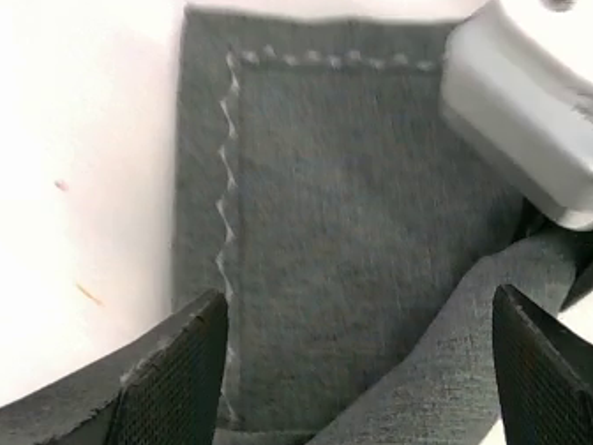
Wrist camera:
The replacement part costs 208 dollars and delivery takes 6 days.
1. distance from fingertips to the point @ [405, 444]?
Approximately 0.084 m.
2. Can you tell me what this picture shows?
A dark grey cloth with pale zigzag stitching lies partly folded on a white surface, with a white object at the upper right and dark gripper fingers at the bottom edge.
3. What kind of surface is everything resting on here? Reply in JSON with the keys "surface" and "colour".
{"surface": "plain flat surface", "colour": "white"}
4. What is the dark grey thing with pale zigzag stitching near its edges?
A piece of cloth
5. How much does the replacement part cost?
The replacement part costs 208 dollars.
